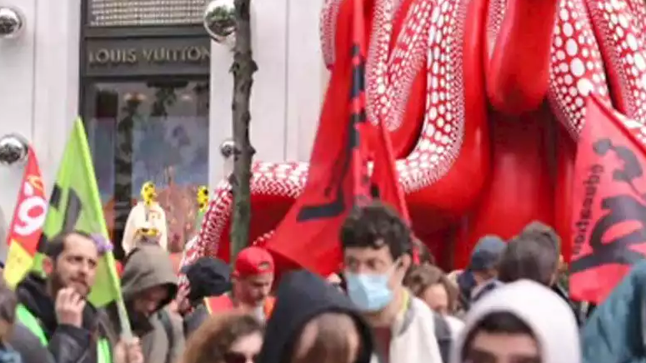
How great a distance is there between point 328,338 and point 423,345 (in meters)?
3.02

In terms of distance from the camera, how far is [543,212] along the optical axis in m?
16.9

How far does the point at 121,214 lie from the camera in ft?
78.0

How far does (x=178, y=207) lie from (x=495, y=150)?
653cm

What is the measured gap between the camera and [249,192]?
16151 millimetres

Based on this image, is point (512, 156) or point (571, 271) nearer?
point (571, 271)

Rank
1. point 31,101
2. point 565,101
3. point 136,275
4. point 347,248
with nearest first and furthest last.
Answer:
point 347,248 → point 136,275 → point 565,101 → point 31,101

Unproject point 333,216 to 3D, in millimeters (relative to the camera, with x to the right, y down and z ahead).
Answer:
(55, 196, 14729)

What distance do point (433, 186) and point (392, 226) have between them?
823 centimetres

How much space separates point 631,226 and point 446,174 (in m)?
5.05

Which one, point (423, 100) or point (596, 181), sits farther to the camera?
point (423, 100)

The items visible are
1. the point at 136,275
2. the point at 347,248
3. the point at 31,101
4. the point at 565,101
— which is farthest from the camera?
the point at 31,101

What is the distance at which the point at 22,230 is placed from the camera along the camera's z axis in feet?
43.7

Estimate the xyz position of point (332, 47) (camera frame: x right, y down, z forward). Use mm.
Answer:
(60, -885, 17528)

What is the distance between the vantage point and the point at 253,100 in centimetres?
2279

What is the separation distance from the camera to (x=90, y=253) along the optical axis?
9446mm

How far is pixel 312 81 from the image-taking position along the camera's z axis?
22.6m

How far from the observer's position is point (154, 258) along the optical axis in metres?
10.4

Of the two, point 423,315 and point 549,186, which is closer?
point 423,315

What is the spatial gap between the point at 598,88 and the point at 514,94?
604 millimetres

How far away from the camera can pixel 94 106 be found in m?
24.3

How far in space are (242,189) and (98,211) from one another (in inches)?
186

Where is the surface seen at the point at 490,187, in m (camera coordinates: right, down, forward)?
(1.06, 0.04, 16.94)
